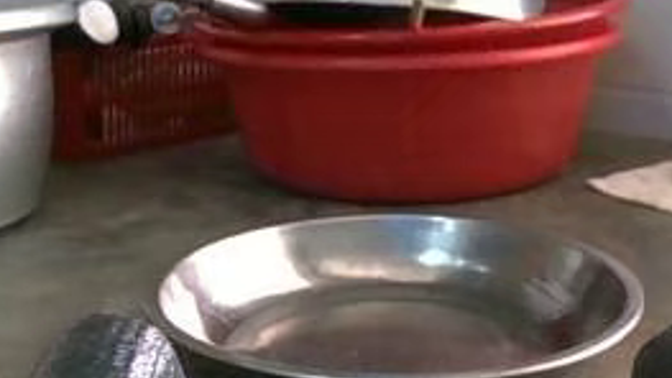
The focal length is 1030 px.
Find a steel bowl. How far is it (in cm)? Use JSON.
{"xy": [364, 317], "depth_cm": 43.7}
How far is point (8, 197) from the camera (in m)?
0.574
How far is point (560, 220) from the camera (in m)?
0.581
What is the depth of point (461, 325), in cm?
42.6
